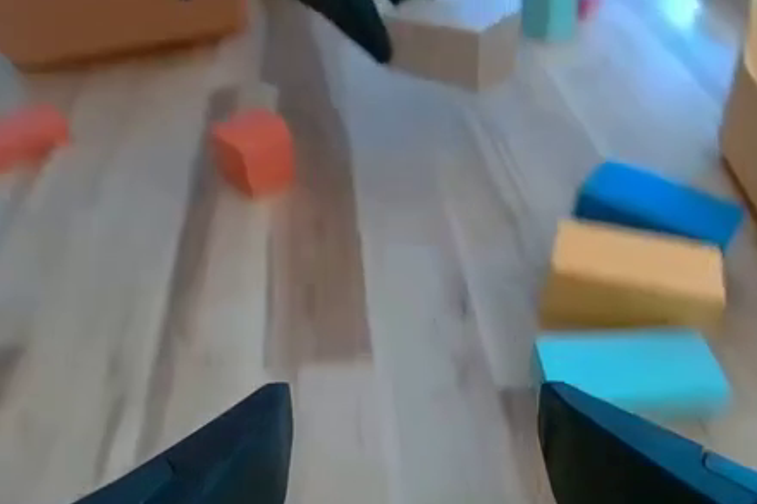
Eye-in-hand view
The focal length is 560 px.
If a level laser beam moves upward across the image from its bottom, which of the yellow block at pixel (630,276) or the tan block at pixel (455,35) does it cross first? the yellow block
If I push the blue block at pixel (630,198) from its right side, will it move away from the centre or toward the centre of the photo? toward the centre
Would lifting the yellow block at pixel (630,276) straight up in the picture leave it on the left side of the image? no
Knock the blue block at pixel (630,198) into the red block at pixel (252,138): which way does the red block at pixel (252,138) go on camera, left or right? left
If columns are counted from the image's left edge, is the red block at pixel (252,138)'s column number minus the tan block at pixel (455,35)'s negative or positive? negative
In a NumPy image array indexed as img[row, col] with row 0 at the top, is the row index of the yellow block at pixel (630,276) smaller than that of the red block at pixel (252,138)? no
